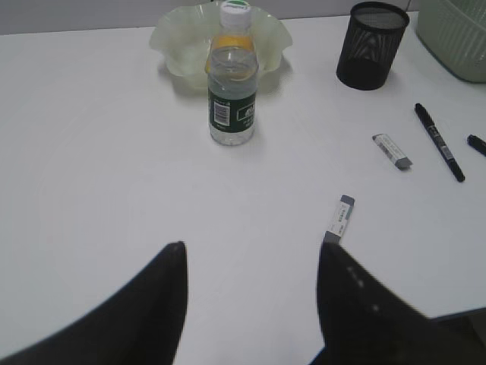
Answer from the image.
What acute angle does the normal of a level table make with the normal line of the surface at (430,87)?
0°
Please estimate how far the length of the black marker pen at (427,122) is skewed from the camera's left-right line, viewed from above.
85°
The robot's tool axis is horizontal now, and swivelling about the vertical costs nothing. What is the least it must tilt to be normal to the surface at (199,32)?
32°
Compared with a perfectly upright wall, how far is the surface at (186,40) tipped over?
31°
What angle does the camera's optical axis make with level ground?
51°
